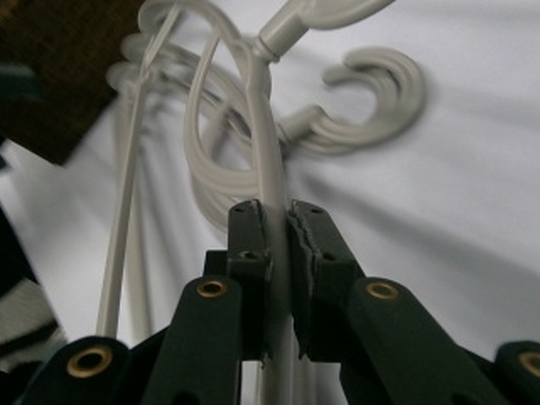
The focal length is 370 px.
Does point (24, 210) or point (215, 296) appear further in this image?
point (24, 210)

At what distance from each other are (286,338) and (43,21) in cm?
35.4

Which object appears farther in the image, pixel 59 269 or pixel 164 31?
pixel 164 31

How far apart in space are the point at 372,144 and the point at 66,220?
10.90 inches

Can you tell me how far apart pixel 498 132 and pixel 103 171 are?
300mm

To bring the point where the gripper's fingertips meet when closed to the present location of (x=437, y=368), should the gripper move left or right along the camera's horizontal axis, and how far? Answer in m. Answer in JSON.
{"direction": "right", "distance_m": 0.024}

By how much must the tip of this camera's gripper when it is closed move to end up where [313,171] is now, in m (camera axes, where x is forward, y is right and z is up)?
(0.104, 0.026, 0.025)

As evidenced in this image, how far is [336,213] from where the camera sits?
19.8 centimetres

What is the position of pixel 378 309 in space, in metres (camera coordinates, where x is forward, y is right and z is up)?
(0.066, 0.019, -0.019)

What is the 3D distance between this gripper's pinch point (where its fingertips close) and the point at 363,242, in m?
0.086

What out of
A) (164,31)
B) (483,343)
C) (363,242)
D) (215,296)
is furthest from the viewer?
(164,31)

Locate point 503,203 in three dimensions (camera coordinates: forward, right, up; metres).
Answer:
(0.162, 0.098, 0.000)

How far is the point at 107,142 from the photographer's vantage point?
34.7cm

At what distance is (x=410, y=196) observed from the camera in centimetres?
18.2

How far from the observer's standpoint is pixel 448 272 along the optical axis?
6.33 inches

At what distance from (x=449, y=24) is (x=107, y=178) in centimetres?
28.1

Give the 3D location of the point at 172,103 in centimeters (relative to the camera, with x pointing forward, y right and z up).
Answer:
(32.1, -8.7, 8.8)

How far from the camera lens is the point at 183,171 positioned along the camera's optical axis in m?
0.274

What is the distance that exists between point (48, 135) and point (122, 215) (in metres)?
0.163

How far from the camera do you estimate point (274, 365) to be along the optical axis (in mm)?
88

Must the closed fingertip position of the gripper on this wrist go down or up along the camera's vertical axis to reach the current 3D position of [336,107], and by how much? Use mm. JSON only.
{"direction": "up", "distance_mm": 65}

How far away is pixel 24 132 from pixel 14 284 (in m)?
1.181

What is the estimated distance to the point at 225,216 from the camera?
229 millimetres

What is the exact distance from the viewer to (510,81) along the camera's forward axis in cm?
18.3

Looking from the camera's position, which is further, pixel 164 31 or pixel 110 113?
pixel 110 113

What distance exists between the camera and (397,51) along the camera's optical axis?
222mm

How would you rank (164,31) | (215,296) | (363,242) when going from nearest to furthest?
(215,296)
(363,242)
(164,31)
